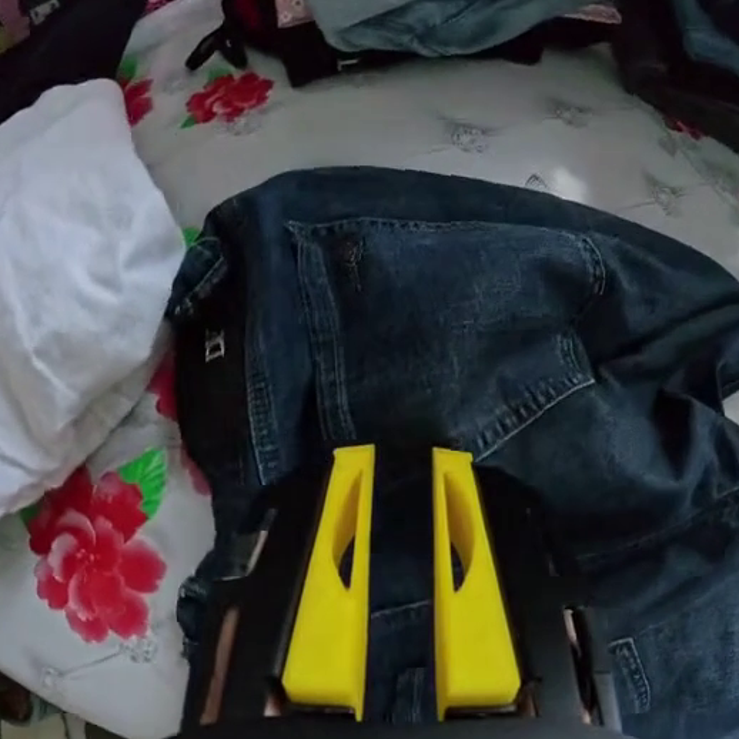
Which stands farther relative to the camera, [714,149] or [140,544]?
[714,149]

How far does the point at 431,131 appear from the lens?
34.8cm

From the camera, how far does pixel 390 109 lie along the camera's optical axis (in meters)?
0.357

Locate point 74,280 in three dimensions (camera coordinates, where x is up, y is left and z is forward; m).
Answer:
(0.058, 0.169, 0.199)

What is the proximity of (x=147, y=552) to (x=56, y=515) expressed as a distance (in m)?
0.102

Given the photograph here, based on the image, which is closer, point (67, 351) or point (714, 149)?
point (67, 351)

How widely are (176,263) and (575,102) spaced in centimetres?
43.6

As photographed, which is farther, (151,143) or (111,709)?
(151,143)

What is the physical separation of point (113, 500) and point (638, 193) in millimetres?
550

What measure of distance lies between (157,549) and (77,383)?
13.8 centimetres

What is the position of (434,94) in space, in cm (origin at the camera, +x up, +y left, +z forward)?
(28.3, -5.7, 36.3)

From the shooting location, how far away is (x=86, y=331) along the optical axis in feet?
0.655

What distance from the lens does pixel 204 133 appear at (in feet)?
1.167

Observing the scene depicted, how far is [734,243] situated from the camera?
32.5cm

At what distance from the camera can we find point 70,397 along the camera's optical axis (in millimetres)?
205

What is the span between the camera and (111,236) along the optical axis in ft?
0.703

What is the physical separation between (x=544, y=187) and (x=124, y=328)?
1.142 ft

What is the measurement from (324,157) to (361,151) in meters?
0.033

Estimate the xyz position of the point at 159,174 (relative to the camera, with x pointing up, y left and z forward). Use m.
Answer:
(0.193, 0.203, 0.345)

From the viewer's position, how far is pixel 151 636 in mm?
240

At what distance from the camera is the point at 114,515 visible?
269 mm
